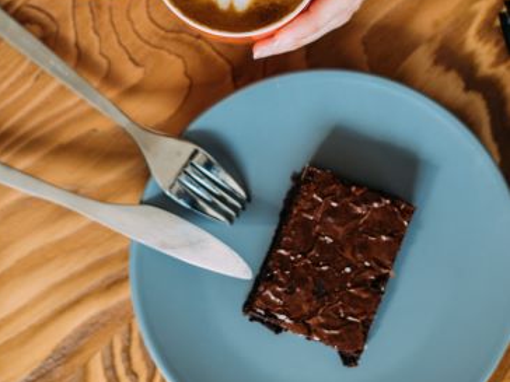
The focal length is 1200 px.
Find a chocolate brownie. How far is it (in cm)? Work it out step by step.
Pixel: (329, 262)
Edges: (303, 335), (356, 185)
Size in the image = sqrt((356 - 303)^2 + (335 - 185)^2) = 159 px
Actual size ≈ 8.0 cm
Depth = focal length * actual size / size in the image = 1200 * 8.0 / 159 = 60.4 cm
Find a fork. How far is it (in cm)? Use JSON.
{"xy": [156, 146], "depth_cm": 61.6}
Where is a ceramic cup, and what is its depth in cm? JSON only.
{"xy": [168, 2], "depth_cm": 54.9}
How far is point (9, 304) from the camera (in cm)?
62.2
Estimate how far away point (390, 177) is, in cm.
61.5
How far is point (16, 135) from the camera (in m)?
0.637
